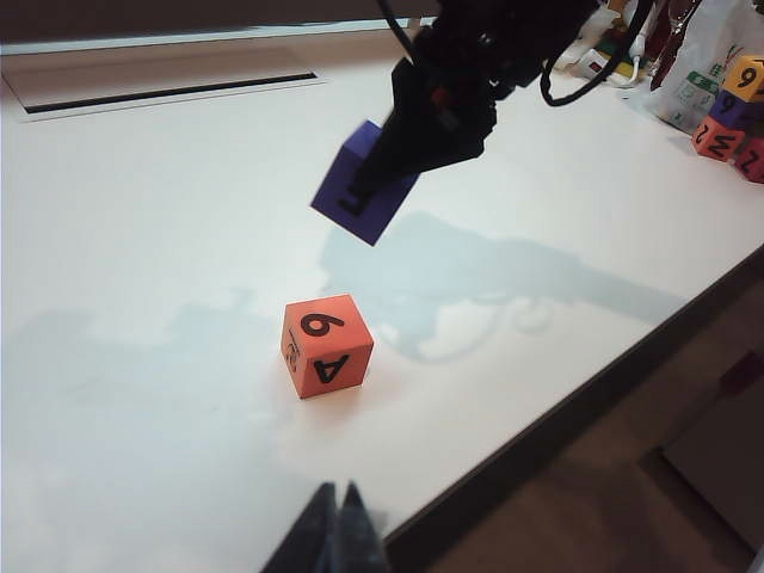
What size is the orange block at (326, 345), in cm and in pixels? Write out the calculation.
True size ≈ 6.8 cm
Opposite edges: (316, 300), (337, 388)
Size in pixels = √((337 − 316)² + (388 − 300)²) = 90 px
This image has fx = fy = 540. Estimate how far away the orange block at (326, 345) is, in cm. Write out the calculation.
Depth = focal length × true size ÷ size in pixels = 540 × 6.8 ÷ 90 = 40.8 cm
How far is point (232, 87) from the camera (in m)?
0.711
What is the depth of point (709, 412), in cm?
131.3
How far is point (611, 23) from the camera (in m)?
1.124
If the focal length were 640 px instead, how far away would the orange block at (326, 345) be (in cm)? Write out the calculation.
Depth = focal length × true size ÷ size in pixels = 640 × 6.8 ÷ 90 = 48.4 cm
